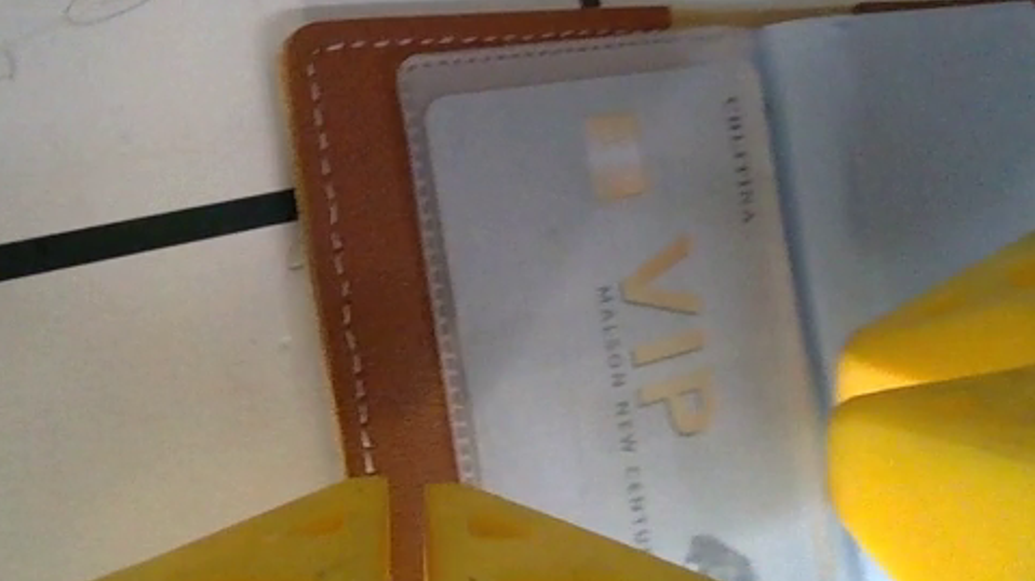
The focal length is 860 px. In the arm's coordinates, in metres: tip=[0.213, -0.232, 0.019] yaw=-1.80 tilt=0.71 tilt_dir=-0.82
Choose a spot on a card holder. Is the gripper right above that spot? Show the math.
Card holder: at (348, 230)
Going straight down, the gripper lands at: (358, 500)
Error right in the image ≈ -0.003 m
Error up in the image ≈ 0.033 m
Image right, in the arm's axes = (cos(yaw), sin(yaw)) = (cos(-1.80), sin(-1.80)) = (-0.227, -0.974)
Image up, in the arm's axes = (-sin(yaw), cos(yaw)) = (0.974, -0.227)
Move = error right × image right + error up × image up = -0.003 × (-0.227, -0.974) + 0.033 × (0.974, -0.227) = (0.033, -0.005) m
New position = tip + move = (0.213, -0.232) + (0.033, -0.005) = (0.246, -0.237) m
Length of the move = √(0.033² + (-0.005)²) = 0.033 m
Lined up (within 0.02 m)? 0.033 ≥ 0.02, so no
